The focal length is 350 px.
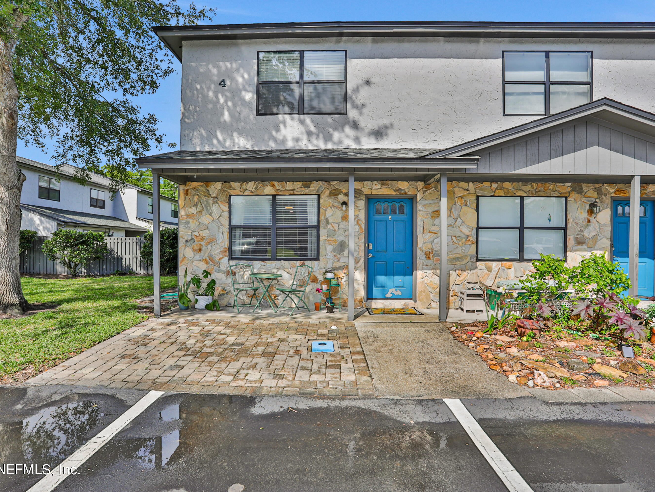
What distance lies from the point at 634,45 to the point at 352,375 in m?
9.36

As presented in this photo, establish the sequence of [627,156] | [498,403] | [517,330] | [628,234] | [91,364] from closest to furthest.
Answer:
[498,403]
[91,364]
[517,330]
[627,156]
[628,234]

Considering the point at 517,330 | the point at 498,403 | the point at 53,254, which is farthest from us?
the point at 53,254

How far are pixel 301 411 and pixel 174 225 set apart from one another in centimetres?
2189

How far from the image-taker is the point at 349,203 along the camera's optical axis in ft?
20.6

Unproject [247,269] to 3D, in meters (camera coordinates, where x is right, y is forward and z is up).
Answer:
(-1.74, 7.56, -0.52)

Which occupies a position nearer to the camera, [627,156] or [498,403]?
[498,403]

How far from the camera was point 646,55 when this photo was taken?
25.5 feet

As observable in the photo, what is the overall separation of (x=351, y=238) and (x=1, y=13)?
672cm

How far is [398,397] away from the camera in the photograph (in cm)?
354

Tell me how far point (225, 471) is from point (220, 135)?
22.5 ft

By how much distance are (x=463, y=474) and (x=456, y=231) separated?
563 cm

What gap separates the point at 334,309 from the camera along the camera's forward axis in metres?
7.32

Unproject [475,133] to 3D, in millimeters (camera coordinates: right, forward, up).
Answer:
(3165, 7627, 2419)

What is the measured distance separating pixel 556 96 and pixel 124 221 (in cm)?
2482

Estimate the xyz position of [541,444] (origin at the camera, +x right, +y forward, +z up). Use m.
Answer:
(1.66, 2.77, -1.54)

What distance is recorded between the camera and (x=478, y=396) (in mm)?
3573

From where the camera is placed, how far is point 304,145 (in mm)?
7641

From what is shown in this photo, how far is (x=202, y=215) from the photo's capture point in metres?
7.54

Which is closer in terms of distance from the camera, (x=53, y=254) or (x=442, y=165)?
(x=442, y=165)

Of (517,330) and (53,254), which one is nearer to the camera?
(517,330)

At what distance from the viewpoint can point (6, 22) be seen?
586 centimetres

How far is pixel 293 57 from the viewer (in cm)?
772
